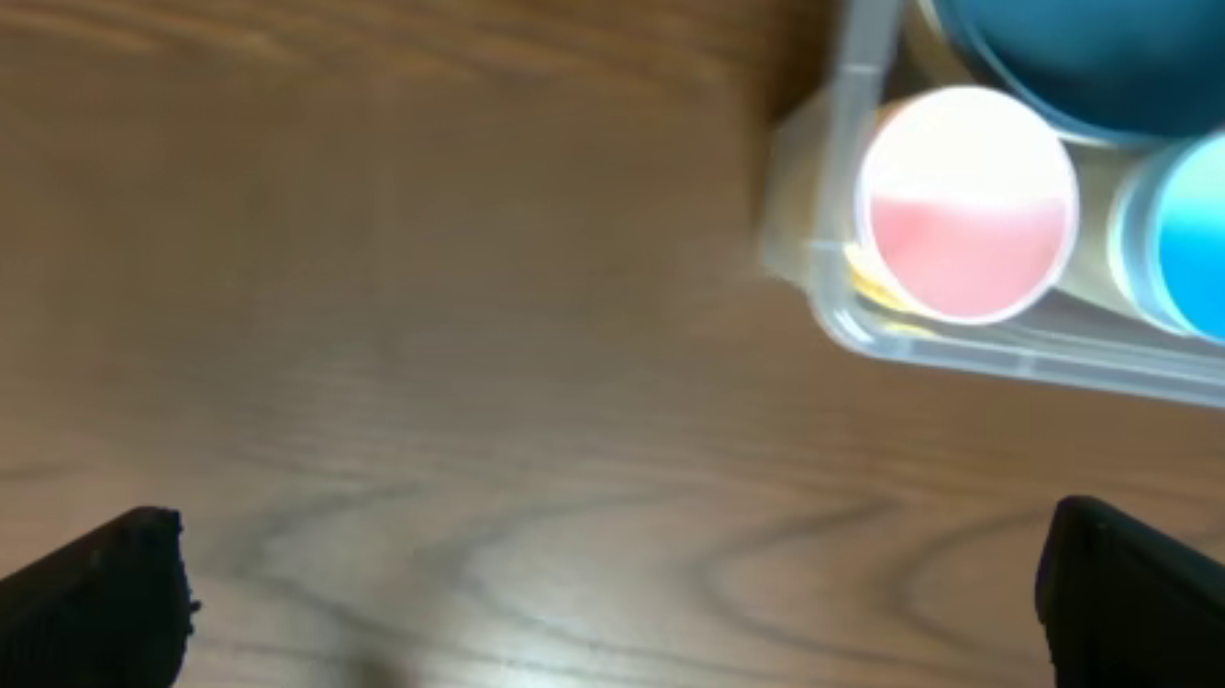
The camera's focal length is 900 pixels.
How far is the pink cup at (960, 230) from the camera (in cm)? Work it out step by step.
Real size ≈ 7.7 cm
Opposite edges: (938, 320), (995, 93)
Size in the image = √((995 − 938)² + (320 − 93)²) = 234 px
Distance = focal length × real size ÷ size in the image = 900 × 7.7 ÷ 234 = 29.6 cm
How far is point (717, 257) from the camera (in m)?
0.41
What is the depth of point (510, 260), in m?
0.40
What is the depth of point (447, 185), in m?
0.40
